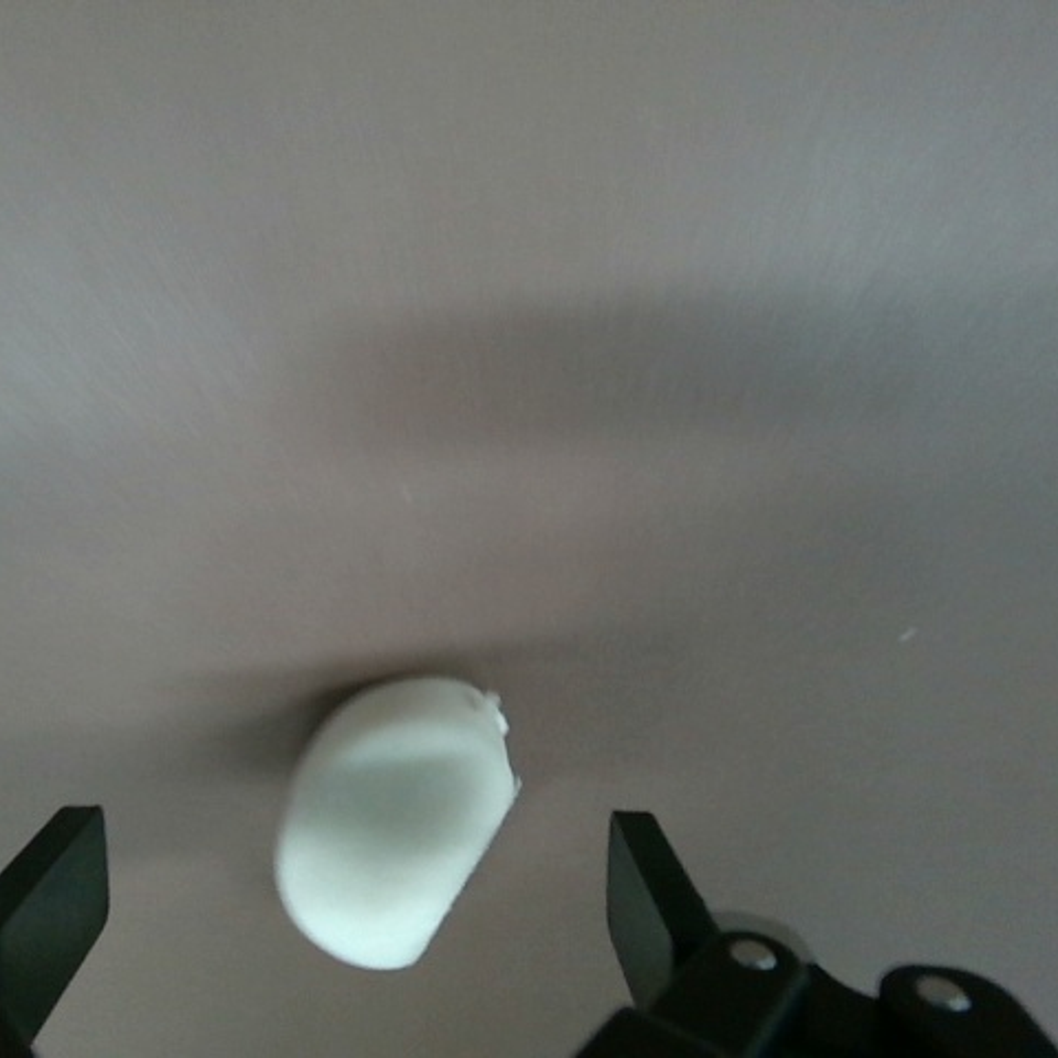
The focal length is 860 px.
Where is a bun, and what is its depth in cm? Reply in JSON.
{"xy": [391, 821], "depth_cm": 19.2}
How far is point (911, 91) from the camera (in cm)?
19.1
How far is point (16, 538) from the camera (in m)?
0.206
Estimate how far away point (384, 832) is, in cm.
19.2
